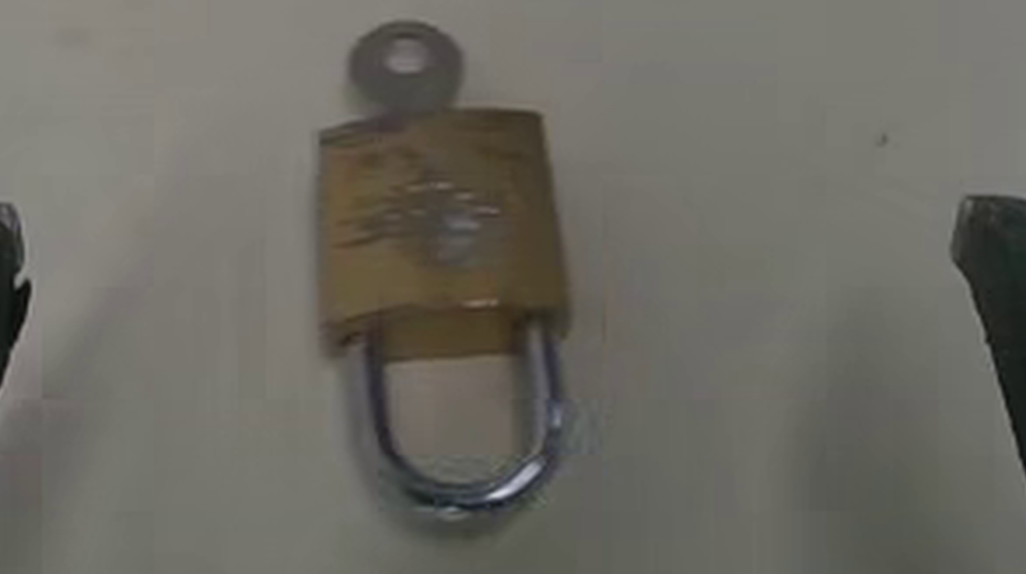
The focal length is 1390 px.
(1) will need to grip the brass padlock seen at [442, 250], how wide is it
Solution: Maybe 22 millimetres.
